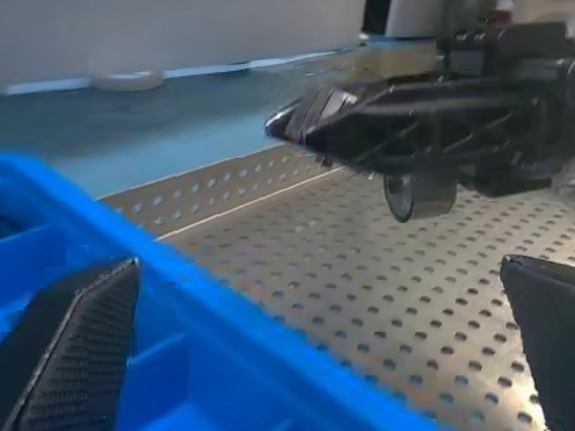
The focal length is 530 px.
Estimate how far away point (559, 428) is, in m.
0.084
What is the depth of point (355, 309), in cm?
28.9
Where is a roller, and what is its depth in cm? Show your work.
Pixel: (422, 192)
Edges: (387, 200), (456, 192)
Apparent size = √((456 − 387)² + (200 − 192)²) = 69 px
Real size ≈ 2.9 cm
Depth = focal length × real size / apparent size = 530 × 2.9 / 69 = 22.3 cm
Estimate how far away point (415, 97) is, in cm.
15.8
